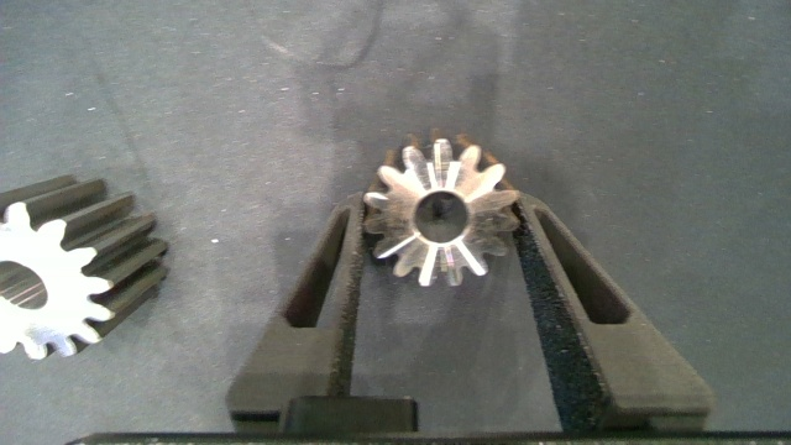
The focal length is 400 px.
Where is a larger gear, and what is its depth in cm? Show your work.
Location: (440, 220)
Edges: (439, 137), (445, 276)
Apparent size = sqrt((445 - 439)**2 + (276 - 137)**2) = 139 px
True size ~ 3.7 cm
Distance = focal length * true size / apparent size = 400 * 3.7 / 139 = 10.6 cm
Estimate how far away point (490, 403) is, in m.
0.160
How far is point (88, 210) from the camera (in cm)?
11.5
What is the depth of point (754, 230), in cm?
13.3
